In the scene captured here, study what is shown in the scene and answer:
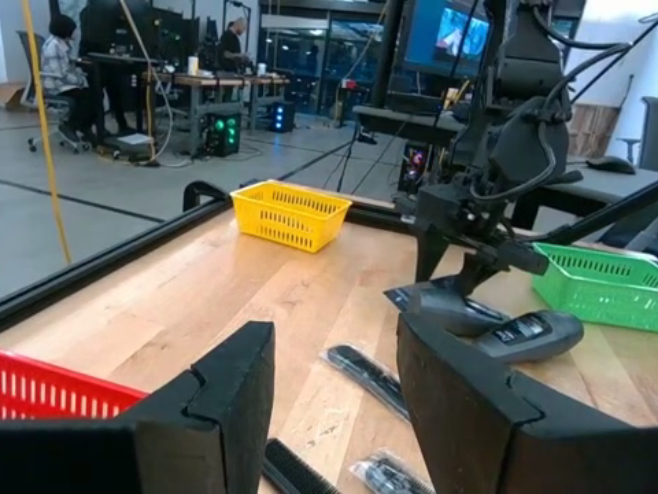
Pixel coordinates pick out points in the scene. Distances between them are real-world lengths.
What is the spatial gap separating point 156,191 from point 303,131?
7.160 feet

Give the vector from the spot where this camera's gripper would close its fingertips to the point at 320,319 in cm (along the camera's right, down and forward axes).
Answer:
(-1.1, 5.4, 34.7)

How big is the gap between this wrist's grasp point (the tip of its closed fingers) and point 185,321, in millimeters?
340

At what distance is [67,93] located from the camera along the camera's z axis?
3.32 meters

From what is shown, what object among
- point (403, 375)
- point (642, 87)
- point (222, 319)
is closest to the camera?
point (403, 375)

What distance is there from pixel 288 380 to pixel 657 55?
14.989 ft

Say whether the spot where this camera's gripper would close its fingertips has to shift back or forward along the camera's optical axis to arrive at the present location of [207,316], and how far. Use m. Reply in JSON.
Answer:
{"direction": "forward", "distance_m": 0.320}

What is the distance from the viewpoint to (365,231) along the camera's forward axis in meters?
0.74

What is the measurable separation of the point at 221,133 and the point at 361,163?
1277 mm

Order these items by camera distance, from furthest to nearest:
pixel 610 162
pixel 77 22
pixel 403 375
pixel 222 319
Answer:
pixel 77 22
pixel 610 162
pixel 222 319
pixel 403 375

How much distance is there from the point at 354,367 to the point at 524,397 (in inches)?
12.96

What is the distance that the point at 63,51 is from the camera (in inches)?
128.04

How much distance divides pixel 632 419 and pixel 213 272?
0.43 m

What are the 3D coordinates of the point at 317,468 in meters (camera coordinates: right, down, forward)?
(-0.008, 0.143, 0.285)

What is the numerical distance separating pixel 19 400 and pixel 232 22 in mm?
4335

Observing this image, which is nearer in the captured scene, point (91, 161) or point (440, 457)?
point (440, 457)

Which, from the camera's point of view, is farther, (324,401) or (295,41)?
(295,41)

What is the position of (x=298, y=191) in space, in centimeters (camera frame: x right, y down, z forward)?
(-5.1, -8.9, 71.3)

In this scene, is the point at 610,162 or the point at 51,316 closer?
the point at 51,316

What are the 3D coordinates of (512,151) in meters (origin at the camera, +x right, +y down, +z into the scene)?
(0.163, -0.085, 0.411)

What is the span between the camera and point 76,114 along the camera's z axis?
341.8 centimetres

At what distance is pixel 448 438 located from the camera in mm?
79

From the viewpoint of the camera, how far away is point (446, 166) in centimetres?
66.6

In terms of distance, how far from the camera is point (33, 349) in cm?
34.2

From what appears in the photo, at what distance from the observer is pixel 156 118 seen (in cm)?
402.2

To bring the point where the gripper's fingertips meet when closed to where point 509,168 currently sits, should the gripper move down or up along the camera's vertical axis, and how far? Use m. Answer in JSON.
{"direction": "up", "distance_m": 0.091}

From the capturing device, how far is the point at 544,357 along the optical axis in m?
0.43
